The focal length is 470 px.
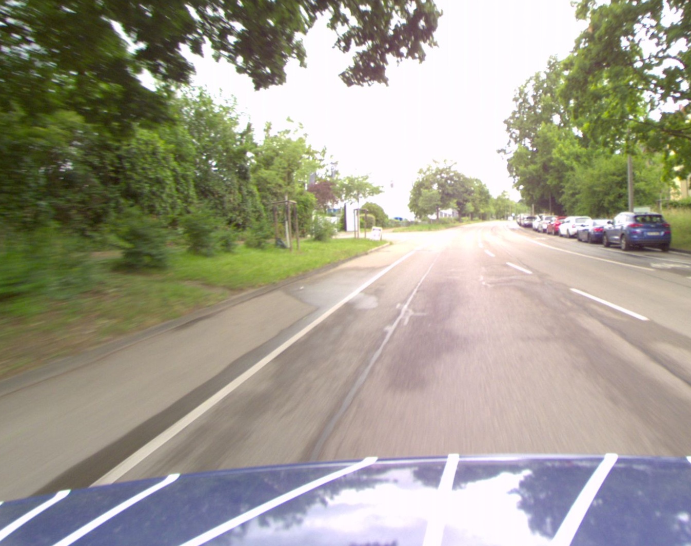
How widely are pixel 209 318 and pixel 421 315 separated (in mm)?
3607

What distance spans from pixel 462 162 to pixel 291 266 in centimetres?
6467

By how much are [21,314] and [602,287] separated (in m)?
10.3

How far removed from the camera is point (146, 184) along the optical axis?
58.4 ft

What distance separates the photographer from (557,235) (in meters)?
33.0

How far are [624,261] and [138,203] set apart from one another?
16.9 metres

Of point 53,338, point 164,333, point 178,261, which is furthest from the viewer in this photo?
point 178,261

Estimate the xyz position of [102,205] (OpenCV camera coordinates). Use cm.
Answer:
(-726, -222, 1678)

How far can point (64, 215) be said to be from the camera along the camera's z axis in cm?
1626

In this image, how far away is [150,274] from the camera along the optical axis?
11465 mm

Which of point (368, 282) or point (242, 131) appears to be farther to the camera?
point (242, 131)

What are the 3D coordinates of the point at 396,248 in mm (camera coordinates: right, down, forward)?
(3020, -1350, 25607)

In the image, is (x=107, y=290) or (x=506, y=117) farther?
(x=506, y=117)

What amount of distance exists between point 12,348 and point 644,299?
9.65 m

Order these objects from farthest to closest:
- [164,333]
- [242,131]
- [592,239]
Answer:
[242,131] > [592,239] > [164,333]

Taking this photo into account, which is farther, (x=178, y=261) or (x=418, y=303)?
(x=178, y=261)

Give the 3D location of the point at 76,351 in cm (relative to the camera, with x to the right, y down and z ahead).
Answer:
(-305, 88, 664)

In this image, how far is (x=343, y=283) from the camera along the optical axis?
42.3ft

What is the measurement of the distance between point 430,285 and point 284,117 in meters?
9.98

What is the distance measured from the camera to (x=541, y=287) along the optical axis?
1070 centimetres

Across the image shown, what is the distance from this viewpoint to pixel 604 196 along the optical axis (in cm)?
3189

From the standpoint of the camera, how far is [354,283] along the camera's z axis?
12.9 metres

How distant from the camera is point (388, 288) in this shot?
11650 mm
